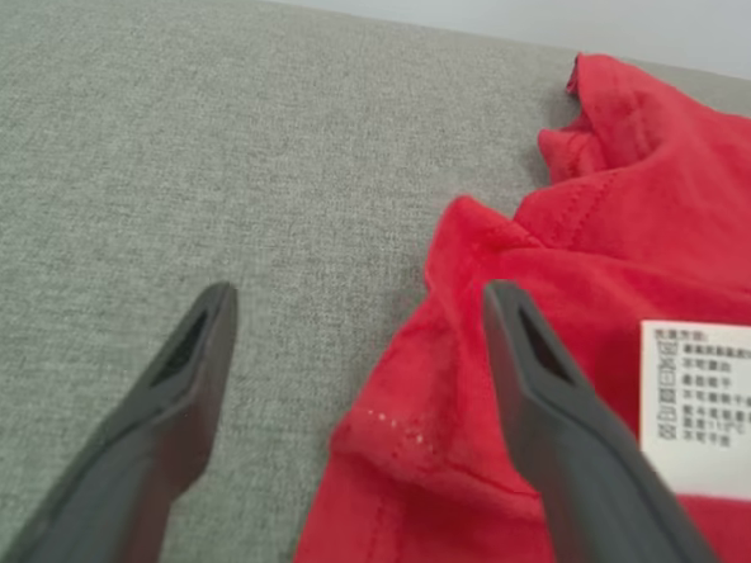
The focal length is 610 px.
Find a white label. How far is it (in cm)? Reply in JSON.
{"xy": [716, 407], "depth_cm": 11.1}
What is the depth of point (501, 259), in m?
0.151
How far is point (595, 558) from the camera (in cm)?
6.4
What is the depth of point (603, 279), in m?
0.139
